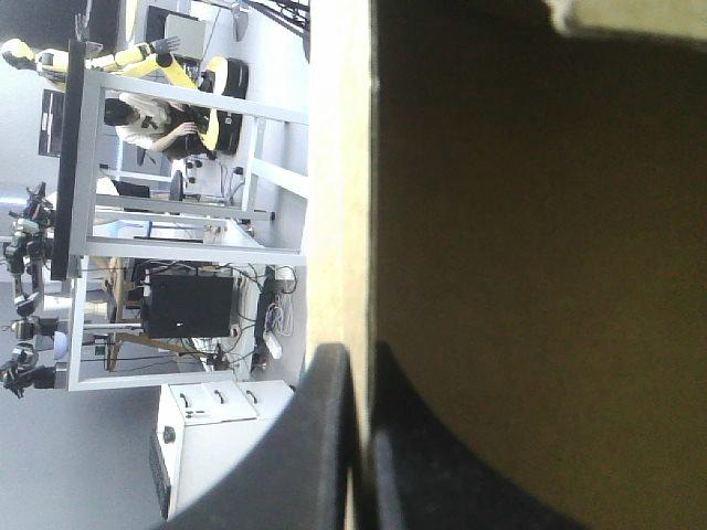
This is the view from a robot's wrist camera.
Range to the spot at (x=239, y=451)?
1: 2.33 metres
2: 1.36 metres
1
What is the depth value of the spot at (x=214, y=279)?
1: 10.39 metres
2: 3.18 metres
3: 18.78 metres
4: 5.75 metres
2
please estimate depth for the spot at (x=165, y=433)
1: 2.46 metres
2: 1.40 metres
1
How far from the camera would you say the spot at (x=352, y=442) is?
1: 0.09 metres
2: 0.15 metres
1
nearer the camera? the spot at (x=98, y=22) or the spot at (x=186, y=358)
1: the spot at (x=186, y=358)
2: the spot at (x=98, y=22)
1
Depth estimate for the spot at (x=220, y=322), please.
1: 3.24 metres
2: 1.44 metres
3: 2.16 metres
1
